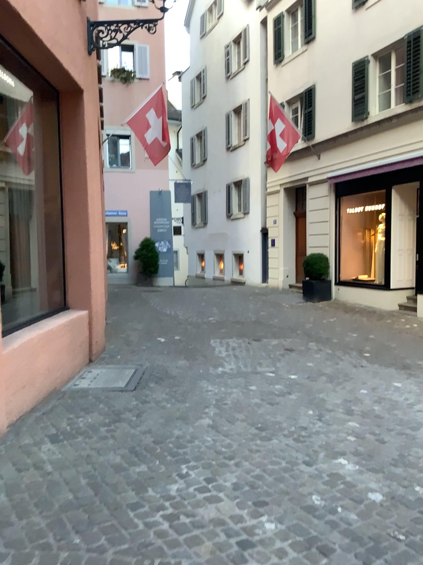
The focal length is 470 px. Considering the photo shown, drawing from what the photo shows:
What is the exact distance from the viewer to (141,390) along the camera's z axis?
177 inches

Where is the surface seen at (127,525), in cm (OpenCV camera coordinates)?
(-40, 119, 225)

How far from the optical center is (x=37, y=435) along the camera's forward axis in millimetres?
3324

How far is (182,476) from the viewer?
2.78 meters

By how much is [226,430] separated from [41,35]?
3.80 meters

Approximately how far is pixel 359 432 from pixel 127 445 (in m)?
1.81

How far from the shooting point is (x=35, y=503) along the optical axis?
2.41 metres

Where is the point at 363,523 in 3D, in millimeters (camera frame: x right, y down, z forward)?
(779, 1255, 2393)

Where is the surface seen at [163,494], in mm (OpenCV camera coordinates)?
(-260, 1191, 2570)

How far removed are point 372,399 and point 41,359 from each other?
124 inches

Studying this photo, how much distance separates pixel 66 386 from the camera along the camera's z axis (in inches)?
181

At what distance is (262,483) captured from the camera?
9.04ft

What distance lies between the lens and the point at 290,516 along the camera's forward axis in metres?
2.42

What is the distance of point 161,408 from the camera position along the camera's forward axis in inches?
157

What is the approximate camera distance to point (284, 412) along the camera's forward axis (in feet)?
13.2
